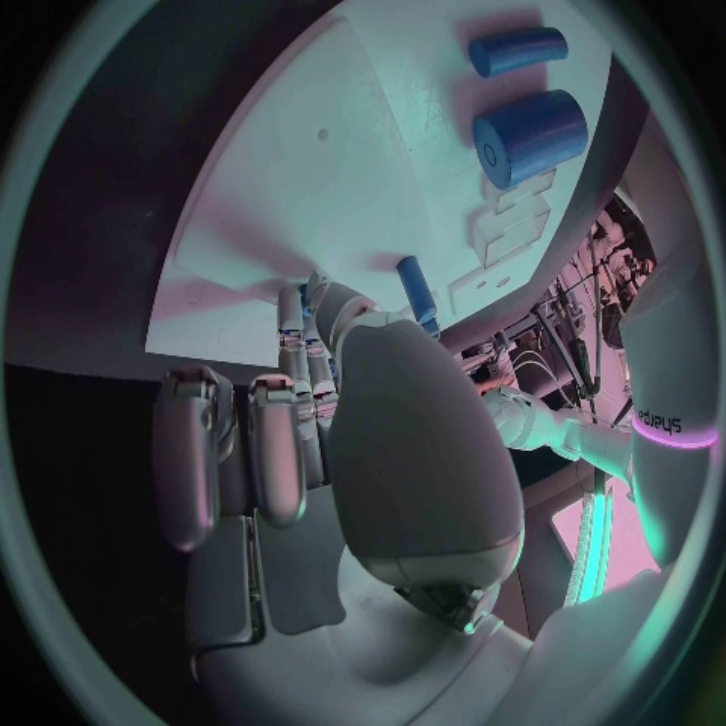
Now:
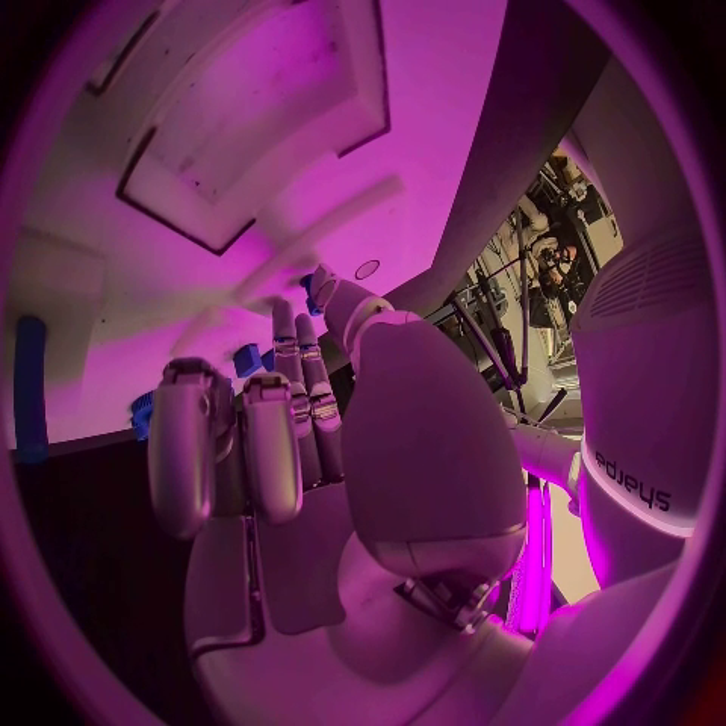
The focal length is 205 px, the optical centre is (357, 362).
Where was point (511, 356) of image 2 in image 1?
[586, 366]
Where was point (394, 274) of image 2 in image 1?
[509, 287]
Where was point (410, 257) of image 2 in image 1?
[520, 277]
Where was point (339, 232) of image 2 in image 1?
[502, 265]
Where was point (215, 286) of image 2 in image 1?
[448, 281]
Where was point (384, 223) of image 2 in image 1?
[517, 261]
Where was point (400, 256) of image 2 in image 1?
[516, 277]
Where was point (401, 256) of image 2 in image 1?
[516, 276]
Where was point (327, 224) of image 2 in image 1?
[499, 262]
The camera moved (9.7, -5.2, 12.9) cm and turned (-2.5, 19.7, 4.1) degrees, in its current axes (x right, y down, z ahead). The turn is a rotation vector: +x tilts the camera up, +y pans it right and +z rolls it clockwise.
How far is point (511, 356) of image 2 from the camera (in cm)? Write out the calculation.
Same point in image 1: (586, 366)
Lens distortion: too large to triangulate
Depth by eye ≈ 58.9 cm
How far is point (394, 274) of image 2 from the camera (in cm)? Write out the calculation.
Same point in image 1: (509, 287)
Lens distortion: too large to triangulate
Depth by eye ≈ 20.3 cm
